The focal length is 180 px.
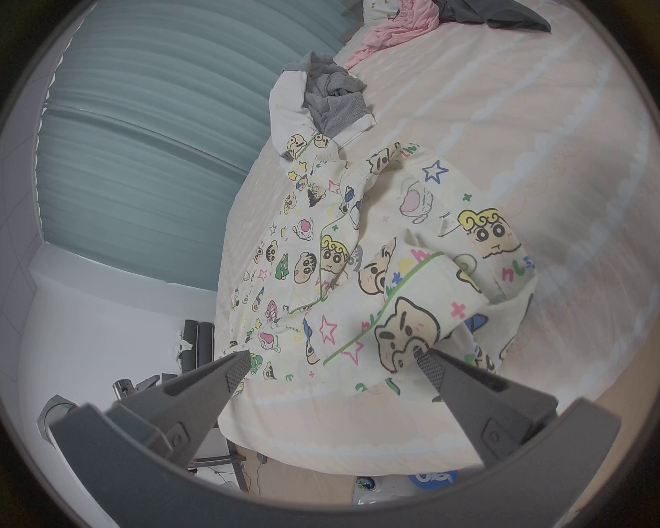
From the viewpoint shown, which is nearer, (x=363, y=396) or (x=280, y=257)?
(x=363, y=396)

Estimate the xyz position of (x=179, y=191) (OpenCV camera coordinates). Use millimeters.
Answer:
(-1291, -618, 1177)

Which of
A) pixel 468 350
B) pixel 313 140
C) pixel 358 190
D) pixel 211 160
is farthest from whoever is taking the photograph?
pixel 211 160

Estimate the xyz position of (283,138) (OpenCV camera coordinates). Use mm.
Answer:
(-100, -274, 333)

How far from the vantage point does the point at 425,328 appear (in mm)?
86

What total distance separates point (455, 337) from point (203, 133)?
1.664m

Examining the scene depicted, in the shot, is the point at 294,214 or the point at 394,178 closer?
the point at 394,178

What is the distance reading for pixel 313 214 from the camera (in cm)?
27.7

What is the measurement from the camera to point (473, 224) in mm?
111

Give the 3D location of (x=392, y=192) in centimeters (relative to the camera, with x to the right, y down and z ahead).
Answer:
(6.7, -7.7, 17.8)

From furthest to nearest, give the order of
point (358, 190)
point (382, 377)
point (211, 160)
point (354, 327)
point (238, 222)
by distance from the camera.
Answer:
point (211, 160)
point (238, 222)
point (358, 190)
point (354, 327)
point (382, 377)

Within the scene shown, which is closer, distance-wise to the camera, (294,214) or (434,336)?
(434,336)

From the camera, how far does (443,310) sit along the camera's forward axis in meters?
0.080

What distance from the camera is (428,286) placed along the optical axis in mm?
89

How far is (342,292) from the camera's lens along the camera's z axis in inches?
6.20

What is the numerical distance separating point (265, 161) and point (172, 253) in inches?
63.63

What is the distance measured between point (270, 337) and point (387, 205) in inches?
10.08

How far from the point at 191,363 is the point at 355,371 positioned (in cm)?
220.6

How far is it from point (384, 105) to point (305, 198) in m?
0.215

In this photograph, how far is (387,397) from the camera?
128 mm

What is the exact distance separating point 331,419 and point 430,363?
0.514 feet

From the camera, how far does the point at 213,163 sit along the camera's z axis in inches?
45.22

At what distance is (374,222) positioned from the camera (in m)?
0.184
